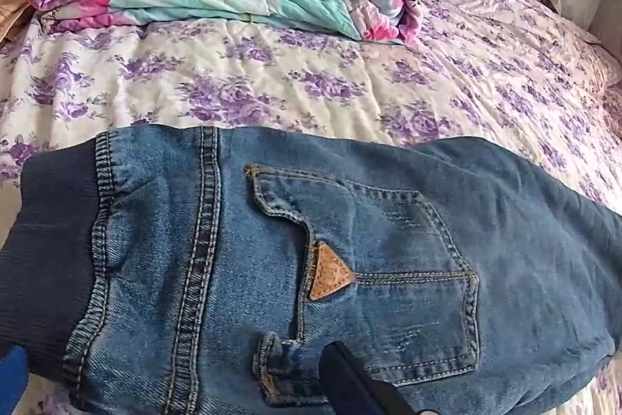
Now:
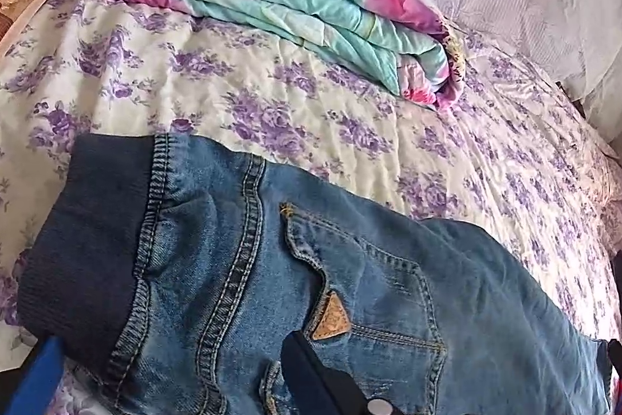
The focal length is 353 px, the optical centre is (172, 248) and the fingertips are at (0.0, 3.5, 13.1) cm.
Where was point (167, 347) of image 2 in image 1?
[128, 341]
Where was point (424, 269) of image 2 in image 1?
[427, 195]
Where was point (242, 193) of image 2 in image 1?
[200, 167]
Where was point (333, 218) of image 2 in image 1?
[307, 167]
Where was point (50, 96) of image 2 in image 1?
[8, 133]
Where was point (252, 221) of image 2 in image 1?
[209, 189]
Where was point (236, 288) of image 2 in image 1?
[203, 262]
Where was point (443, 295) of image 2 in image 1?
[456, 217]
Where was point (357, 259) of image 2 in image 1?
[344, 202]
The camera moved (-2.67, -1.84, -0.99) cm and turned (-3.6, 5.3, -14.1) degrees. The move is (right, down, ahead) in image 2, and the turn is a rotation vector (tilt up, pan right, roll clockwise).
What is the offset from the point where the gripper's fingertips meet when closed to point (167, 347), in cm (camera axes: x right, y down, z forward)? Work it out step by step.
In image 1: (128, 341)
Lens distortion: small
With the camera's turn undone = (128, 341) rotated by (3.6, -5.3, 14.1) degrees = (77, 302)
Parallax in x = 77 - 167 = -90 px
Pixels from centre = 77 - 172 = -95 px
Depth = (focal length * move right - pixels from centre * move ahead) / parallax = (353 * (-2.67) - (-95) * (-0.99)) / (-90) = (-942.51 - 94.05) / (-90) = -1036.56 / (-90) = 11.5 cm
Right of the camera = (x - centre x) * depth / focal length = (167 - 172) * 11.5 / 353 = -0.2 cm
Down from the camera = (y - centre y) * depth / focal length = (347 - 248) * 11.5 / 353 = 3.2 cm
From the fingertips = (right, down, depth) - fingertips = (-0.2, 3.2, 11.5) - (0.0, 3.5, 13.1) = (-0.2, -0.3, -1.6) cm
Between the fingers? yes
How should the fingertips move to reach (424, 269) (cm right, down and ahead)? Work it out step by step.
In image 1: (427, 195)
Lens distortion: too large to triangulate
Depth by eye: about 17.7 cm
Right of the camera: about 15.6 cm
Down from the camera: about 1.3 cm
From the fingertips = (right, down, depth) - fingertips = (15.6, 1.3, 17.7) - (0.0, 3.5, 13.1) = (15.6, -2.2, 4.6) cm
Between the fingers? no
